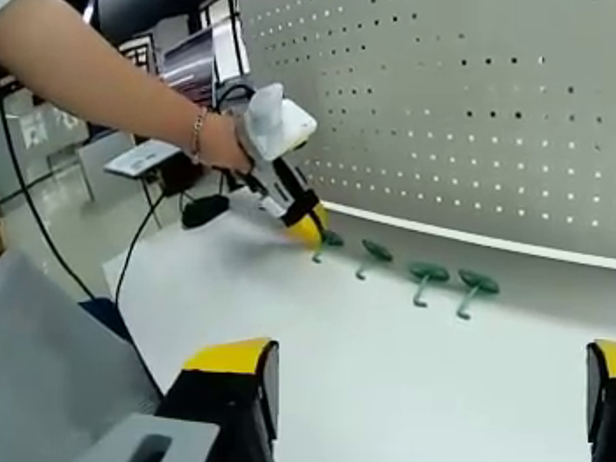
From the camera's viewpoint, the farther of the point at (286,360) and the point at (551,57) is the point at (286,360).
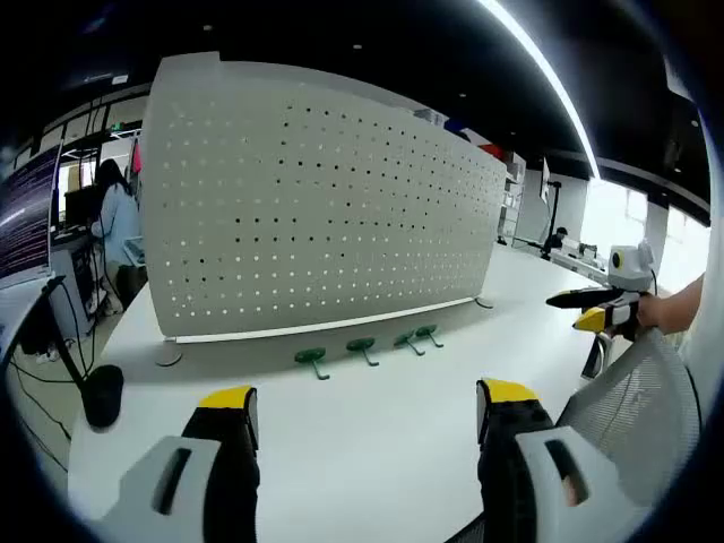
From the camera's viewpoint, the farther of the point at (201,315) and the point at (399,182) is the point at (399,182).
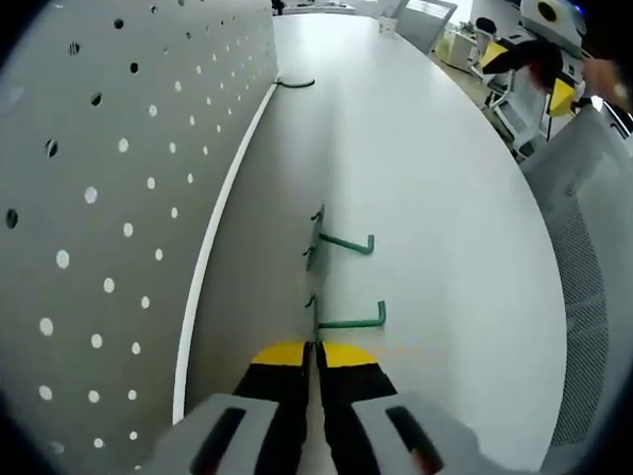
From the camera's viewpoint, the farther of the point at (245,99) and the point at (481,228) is the point at (245,99).
